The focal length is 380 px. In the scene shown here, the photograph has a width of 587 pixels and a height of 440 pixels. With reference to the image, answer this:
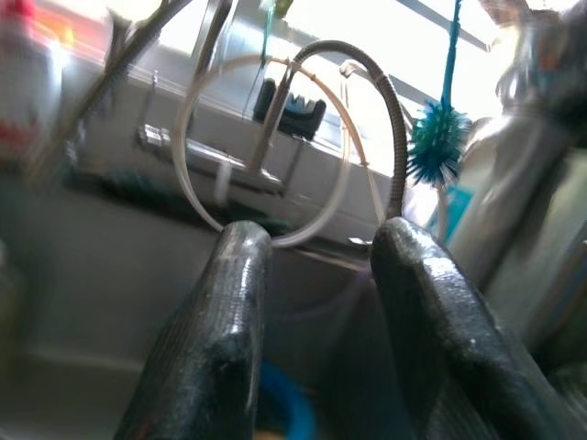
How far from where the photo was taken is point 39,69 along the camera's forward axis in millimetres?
362

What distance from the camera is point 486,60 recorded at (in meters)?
0.471

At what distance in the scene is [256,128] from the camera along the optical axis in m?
0.469

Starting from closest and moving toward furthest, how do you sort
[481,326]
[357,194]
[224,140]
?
1. [481,326]
2. [224,140]
3. [357,194]

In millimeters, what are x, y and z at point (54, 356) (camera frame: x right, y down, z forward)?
(-291, 164, 433)

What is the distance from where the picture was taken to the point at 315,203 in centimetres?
50.1

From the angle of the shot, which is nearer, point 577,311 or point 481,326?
point 481,326

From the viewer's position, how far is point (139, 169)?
0.429 metres

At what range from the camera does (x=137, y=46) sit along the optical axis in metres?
0.257

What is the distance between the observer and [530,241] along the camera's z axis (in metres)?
0.405

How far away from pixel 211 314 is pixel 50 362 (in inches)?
19.15

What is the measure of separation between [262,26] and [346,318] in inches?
15.22

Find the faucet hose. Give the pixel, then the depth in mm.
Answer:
(389, 98), 352 mm

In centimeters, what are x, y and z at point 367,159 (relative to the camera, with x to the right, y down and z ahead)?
(8.7, -7.4, 44.8)

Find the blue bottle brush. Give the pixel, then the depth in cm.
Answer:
(439, 148), 35.3 cm

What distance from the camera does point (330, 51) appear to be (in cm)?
39.9

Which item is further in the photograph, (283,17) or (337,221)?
(337,221)

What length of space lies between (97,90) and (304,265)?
318mm

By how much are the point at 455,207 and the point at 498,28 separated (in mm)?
224
